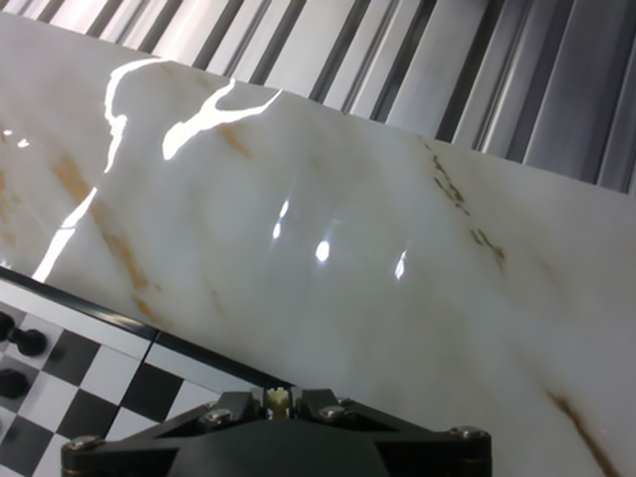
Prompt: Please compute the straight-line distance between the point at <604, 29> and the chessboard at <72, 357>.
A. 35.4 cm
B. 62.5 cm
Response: A

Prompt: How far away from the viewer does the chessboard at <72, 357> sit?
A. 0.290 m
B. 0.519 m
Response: A

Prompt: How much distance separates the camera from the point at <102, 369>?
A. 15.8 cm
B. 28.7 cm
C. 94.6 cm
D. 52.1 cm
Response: B

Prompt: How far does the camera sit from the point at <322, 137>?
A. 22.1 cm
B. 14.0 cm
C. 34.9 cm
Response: C

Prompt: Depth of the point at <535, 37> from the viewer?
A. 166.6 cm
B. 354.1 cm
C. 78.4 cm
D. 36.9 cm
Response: D

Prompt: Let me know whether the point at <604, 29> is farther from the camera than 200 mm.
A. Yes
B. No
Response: A

